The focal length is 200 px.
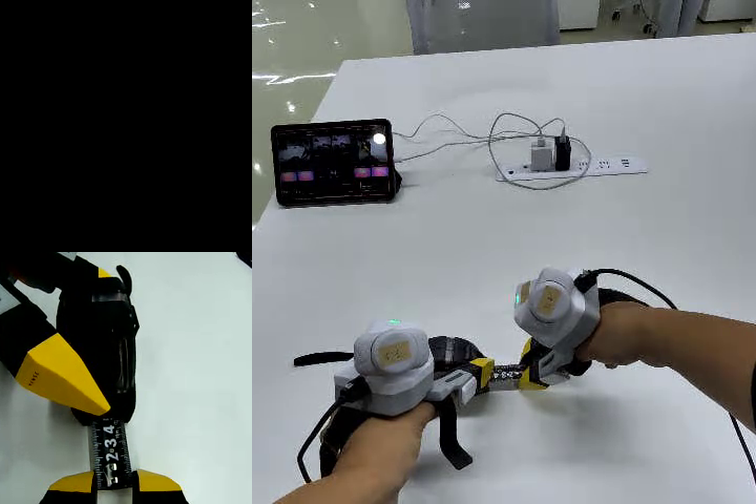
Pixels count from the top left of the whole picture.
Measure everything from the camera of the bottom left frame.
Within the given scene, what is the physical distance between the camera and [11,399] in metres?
0.152

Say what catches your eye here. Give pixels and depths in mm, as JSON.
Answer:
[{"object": "blade", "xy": [111, 452], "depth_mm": 113}]

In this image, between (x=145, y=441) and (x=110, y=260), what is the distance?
0.348m

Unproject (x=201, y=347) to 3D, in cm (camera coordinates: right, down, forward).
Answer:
(7.4, -3.0, 17.9)

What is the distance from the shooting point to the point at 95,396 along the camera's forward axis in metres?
0.102

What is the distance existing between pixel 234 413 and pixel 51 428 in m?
0.150

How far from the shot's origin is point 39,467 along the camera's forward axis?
0.123m

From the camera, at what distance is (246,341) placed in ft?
0.605

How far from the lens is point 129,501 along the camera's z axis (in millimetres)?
113

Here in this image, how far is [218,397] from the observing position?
15.2 cm

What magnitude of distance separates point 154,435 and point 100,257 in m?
0.374

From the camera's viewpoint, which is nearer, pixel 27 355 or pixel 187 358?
pixel 27 355

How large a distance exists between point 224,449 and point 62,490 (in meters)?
0.118

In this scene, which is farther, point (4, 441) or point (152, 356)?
point (152, 356)

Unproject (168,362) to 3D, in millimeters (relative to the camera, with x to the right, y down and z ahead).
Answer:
(38, -13, 170)

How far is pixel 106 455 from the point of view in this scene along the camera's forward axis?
11.1 centimetres

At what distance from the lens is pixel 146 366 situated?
0.170 meters

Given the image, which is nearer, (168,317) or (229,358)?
(229,358)
